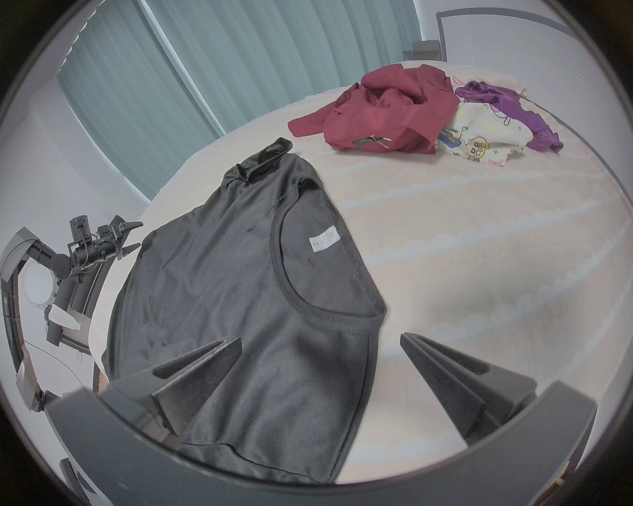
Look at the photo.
From where the picture was taken, the spot at pixel [410, 265] is about 129 millimetres away.
The spot at pixel [258, 290] is at a depth of 166 millimetres.
The image puts the spot at pixel [317, 376] at a depth of 106 millimetres.
The segment joining the spot at pixel [258, 290] and the spot at pixel [312, 227] has a length of 88 millimetres.
As the crow flies, the spot at pixel [293, 130] to the spot at pixel [410, 265] is 415 millimetres.
Measured from the camera, the spot at pixel [461, 240] is 122 millimetres away.
